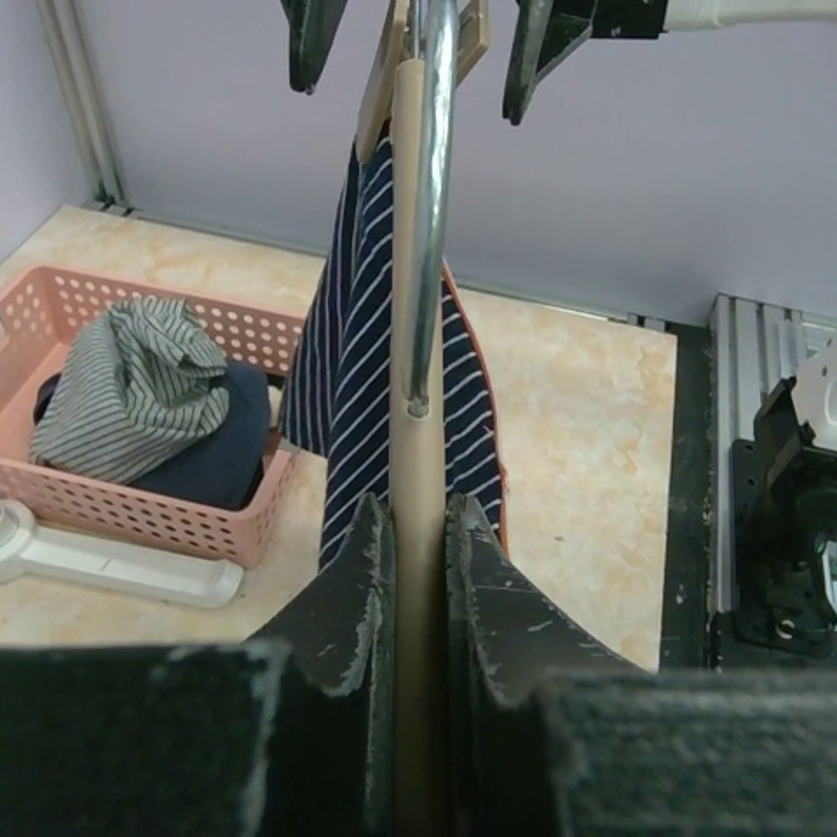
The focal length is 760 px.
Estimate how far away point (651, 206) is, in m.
0.773
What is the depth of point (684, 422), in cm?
70.9
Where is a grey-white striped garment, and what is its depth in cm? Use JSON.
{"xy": [140, 401], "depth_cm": 53.0}
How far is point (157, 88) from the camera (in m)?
0.820
